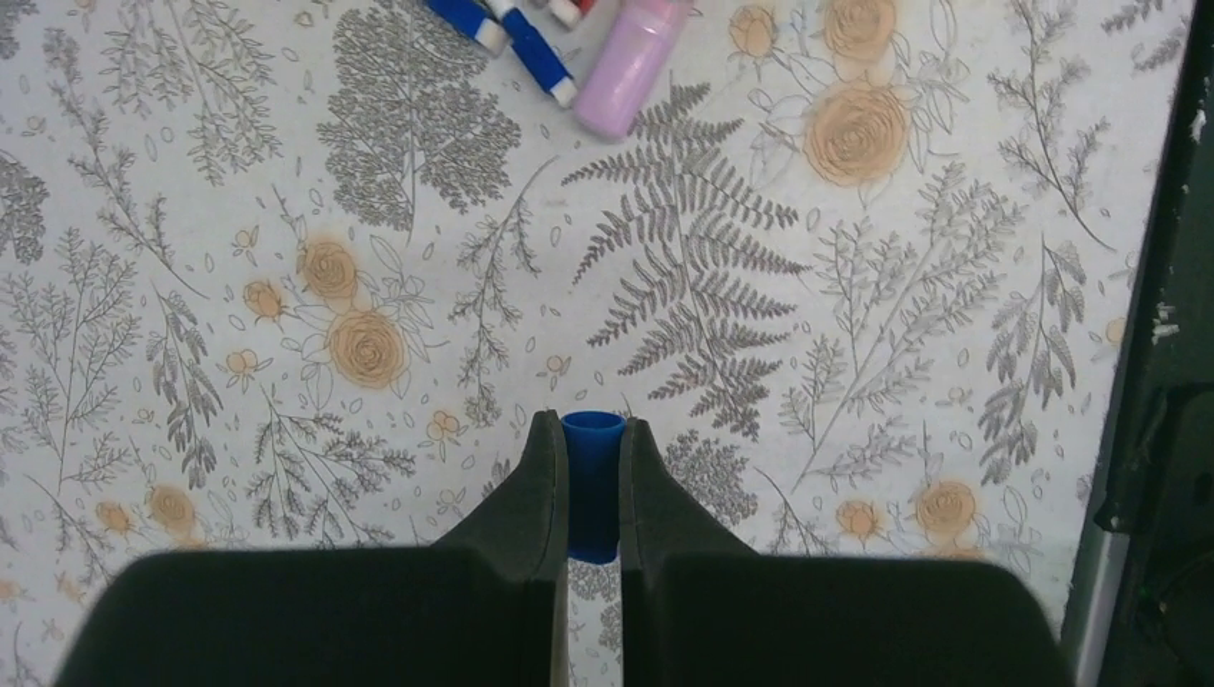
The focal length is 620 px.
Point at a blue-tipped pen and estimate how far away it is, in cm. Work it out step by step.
Pixel: (591, 428)
Endpoints: (593, 411), (593, 563)
Size in pixels = 563 - 411 = 152 px
Physical size ~ 3.3 cm
Depth = focal length * physical size / size in pixels = 620 * 3.3 / 152 = 13.5 cm
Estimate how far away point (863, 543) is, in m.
0.295
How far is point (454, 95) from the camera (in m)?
0.258
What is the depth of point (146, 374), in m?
0.316
